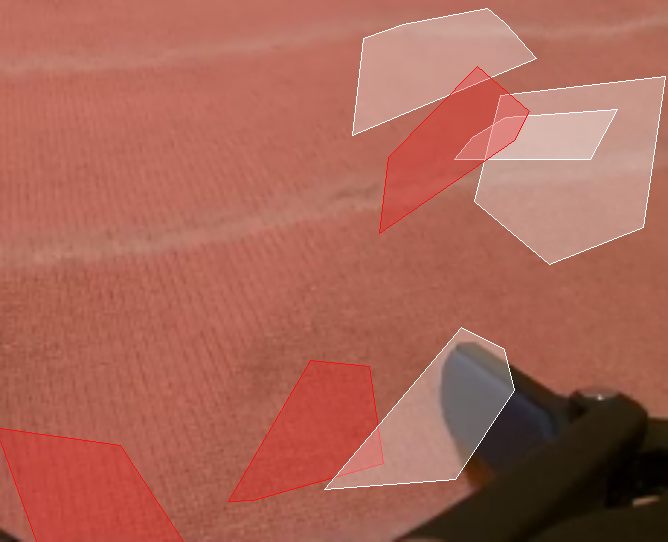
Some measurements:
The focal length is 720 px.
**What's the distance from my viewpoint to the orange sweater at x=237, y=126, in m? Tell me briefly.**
Roughly 0.205 meters from the viewpoint.

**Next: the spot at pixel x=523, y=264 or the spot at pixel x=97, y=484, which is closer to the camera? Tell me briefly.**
The spot at pixel x=97, y=484 is closer to the camera.

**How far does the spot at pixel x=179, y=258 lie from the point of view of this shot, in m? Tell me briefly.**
About 0.166 meters from the camera.

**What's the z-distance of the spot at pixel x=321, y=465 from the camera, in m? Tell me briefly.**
Somewhere near 0.136 meters.

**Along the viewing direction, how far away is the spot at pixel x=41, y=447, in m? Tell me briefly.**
Looks like 0.126 meters.

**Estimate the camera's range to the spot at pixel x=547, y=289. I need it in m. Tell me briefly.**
About 0.179 meters from the camera.

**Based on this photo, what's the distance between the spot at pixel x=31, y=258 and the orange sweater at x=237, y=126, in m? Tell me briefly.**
Roughly 0.075 meters.

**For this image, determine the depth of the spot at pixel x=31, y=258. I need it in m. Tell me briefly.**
About 0.158 meters.

